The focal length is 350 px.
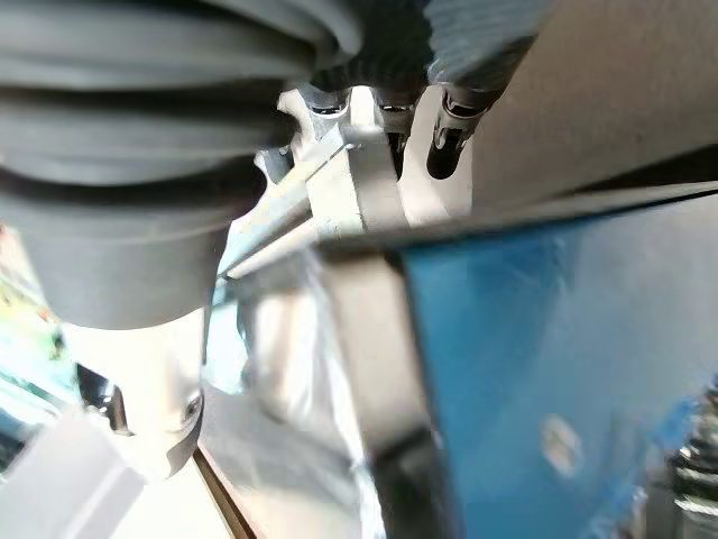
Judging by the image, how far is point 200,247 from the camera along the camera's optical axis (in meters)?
0.09

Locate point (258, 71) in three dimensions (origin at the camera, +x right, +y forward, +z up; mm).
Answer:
(-14, 59, 36)

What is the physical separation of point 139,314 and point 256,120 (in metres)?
0.07

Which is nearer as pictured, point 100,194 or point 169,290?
point 100,194

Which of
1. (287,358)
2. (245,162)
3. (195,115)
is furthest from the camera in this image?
(287,358)

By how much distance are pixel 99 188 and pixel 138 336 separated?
60 millimetres

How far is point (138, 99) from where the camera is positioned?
56mm

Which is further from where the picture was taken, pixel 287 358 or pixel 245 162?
pixel 287 358

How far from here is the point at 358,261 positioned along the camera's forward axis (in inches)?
3.29

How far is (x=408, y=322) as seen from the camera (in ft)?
0.29

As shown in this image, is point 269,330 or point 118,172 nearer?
point 118,172

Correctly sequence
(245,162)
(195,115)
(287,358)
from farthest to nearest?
(287,358) > (245,162) > (195,115)

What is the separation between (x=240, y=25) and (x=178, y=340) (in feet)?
0.33

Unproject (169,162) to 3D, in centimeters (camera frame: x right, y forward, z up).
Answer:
(-3.4, 6.9, 2.4)

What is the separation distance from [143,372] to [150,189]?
0.09m

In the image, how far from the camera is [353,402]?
3.57 inches

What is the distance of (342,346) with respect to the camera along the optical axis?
0.09m

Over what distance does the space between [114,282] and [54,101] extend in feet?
0.17

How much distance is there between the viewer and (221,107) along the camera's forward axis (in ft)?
0.21

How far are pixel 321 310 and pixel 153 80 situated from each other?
0.186 feet

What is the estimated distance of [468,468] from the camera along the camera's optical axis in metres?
0.10

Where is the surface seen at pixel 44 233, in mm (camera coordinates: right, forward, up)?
(-58, 70, 11)

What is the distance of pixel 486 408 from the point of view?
85 millimetres
